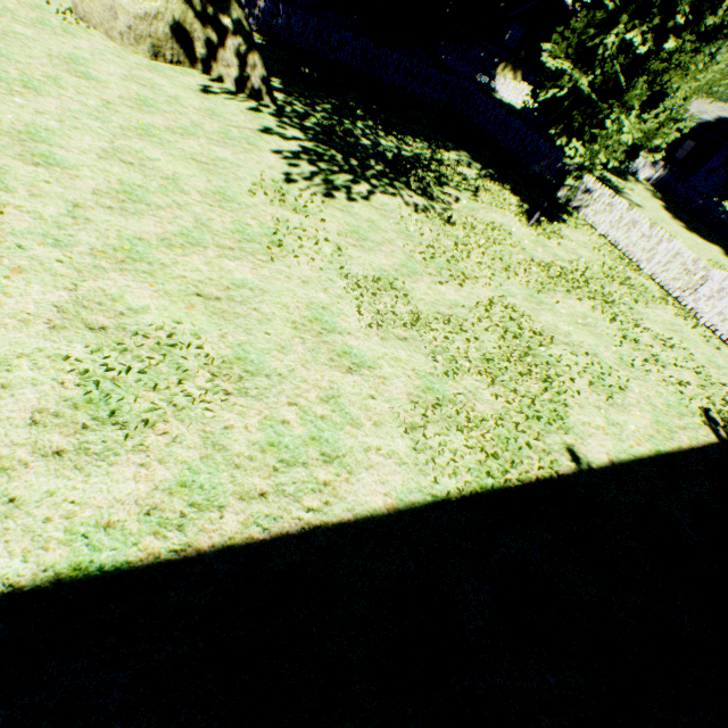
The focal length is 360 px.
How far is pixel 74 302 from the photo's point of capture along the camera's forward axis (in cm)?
418

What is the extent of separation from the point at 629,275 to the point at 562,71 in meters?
6.42

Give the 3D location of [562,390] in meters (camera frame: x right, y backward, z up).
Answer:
(3.49, -6.40, -0.47)

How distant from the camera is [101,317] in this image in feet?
13.7

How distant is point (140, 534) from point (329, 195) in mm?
7689

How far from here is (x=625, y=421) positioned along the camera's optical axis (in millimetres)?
6508

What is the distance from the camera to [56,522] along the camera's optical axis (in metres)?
2.84

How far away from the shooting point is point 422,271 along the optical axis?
750cm

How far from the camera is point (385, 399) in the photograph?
486 cm

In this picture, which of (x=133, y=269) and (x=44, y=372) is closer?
(x=44, y=372)

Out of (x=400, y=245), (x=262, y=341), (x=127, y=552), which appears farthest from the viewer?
(x=400, y=245)

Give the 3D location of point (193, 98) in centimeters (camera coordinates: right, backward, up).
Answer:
(-427, -915, 668)

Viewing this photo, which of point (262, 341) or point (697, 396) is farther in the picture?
point (697, 396)

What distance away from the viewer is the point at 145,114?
7.71 metres

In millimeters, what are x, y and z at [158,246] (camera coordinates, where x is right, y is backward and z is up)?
(-2961, -5250, 1698)

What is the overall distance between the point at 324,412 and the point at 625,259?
13823 mm

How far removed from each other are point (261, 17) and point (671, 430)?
21374 millimetres

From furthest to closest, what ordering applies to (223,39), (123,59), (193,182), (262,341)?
(223,39)
(123,59)
(193,182)
(262,341)

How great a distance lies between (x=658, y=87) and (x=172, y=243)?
38.4 feet

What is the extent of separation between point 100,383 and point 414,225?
24.9 feet

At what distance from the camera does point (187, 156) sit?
7180 millimetres

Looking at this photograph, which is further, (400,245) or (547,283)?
(547,283)

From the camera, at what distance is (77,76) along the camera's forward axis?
25.5ft
